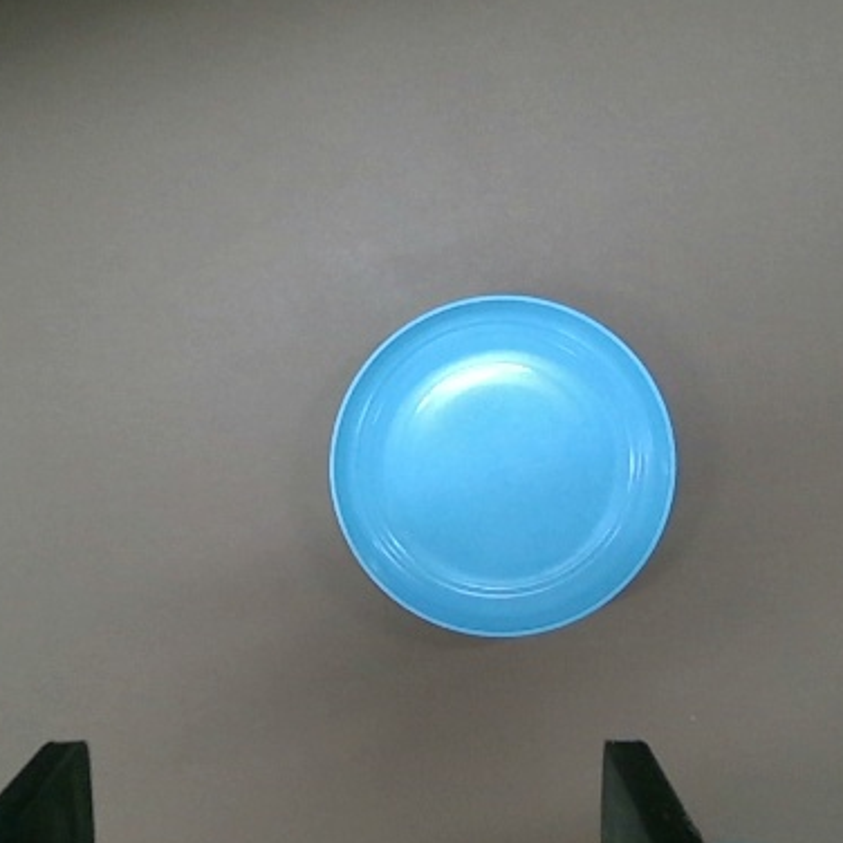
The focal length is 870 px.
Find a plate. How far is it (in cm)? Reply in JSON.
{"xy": [503, 442], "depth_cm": 51.8}
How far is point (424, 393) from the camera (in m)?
0.517
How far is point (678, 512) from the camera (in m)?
0.523
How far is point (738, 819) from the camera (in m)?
0.537
